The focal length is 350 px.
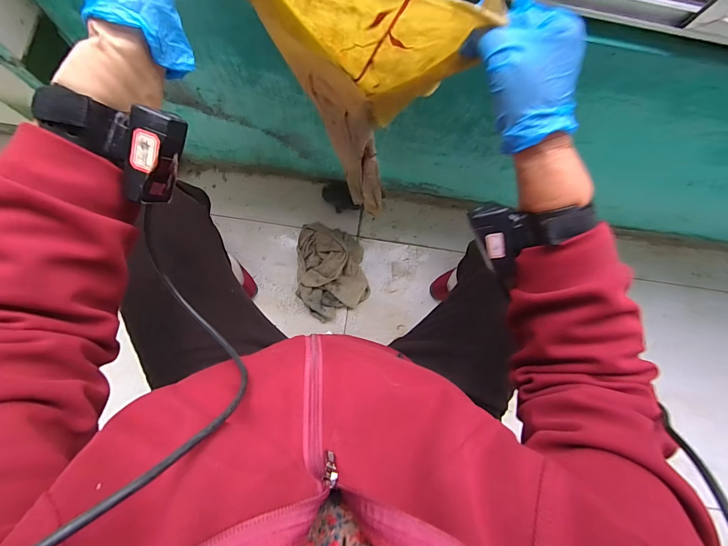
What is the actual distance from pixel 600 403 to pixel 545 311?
79mm

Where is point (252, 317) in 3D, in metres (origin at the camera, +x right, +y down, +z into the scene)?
(-0.170, 0.067, 0.526)

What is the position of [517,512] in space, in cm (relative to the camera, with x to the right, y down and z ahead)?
(8.2, 12.8, 18.4)

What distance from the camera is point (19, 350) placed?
0.219 metres

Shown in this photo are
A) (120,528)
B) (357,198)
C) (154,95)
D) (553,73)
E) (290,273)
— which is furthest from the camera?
(290,273)

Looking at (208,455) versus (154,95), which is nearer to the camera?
(208,455)

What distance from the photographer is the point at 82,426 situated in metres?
0.234

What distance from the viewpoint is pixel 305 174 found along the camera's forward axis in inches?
38.18

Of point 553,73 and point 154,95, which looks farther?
point 154,95

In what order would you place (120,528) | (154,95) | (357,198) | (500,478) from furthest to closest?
1. (357,198)
2. (154,95)
3. (500,478)
4. (120,528)

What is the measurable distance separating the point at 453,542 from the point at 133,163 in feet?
0.994

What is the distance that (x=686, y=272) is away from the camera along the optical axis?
1.071m

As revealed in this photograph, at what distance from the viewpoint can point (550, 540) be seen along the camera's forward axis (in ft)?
0.565

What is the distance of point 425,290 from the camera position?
3.158 feet

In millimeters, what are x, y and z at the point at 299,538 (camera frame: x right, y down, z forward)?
(-26, 106, 139)

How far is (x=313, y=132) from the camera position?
0.745 metres

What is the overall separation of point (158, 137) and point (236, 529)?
0.245 meters

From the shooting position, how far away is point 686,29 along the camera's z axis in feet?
1.392

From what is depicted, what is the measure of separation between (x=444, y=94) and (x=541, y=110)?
367 millimetres

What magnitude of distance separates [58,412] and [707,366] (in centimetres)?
151.4

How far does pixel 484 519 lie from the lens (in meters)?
0.183

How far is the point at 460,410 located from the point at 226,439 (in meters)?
0.159

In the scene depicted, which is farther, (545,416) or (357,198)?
(357,198)
